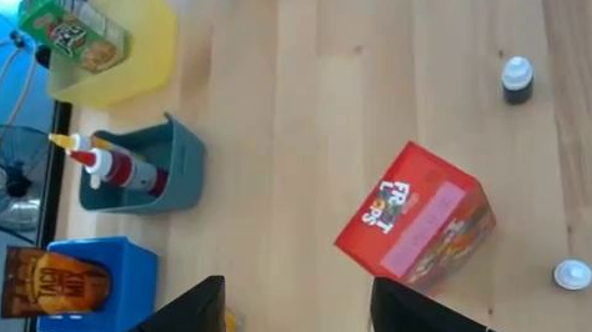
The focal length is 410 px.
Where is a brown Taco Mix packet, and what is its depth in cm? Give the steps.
Position in the image: (54, 283)
Opposite edges: (4, 282), (110, 282)
Span in pixels = 110 − 4 = 106 px
True span ≈ 11.8 cm
Depth = focal length × true span / span in pixels = 410 × 11.8 / 106 = 45.6 cm
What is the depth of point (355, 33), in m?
0.388
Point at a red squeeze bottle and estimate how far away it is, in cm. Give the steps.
Position in the image: (124, 171)
Opposite edges: (114, 183), (123, 151)
Span in pixels = √((123 − 114)² + (183 − 151)²) = 33 px
True span ≈ 3.6 cm
Depth = focal length × true span / span in pixels = 410 × 3.6 / 33 = 44.7 cm
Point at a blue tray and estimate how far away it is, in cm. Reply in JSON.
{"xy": [129, 262], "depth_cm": 42.5}
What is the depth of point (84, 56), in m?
0.576
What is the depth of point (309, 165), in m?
0.391
